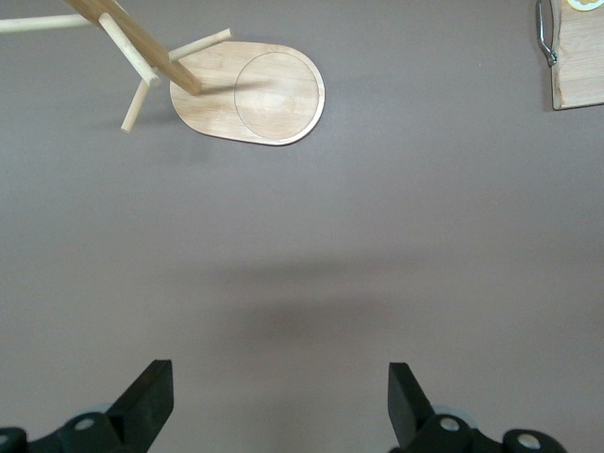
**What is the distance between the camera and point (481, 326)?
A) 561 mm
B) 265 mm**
A

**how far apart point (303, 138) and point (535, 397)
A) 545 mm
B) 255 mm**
A

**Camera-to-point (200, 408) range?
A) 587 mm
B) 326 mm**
A

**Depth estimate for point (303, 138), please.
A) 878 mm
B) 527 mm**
B

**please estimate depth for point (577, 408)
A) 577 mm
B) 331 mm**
A

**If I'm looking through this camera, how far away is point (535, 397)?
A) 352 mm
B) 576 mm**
B

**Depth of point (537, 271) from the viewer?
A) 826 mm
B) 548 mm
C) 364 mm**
B

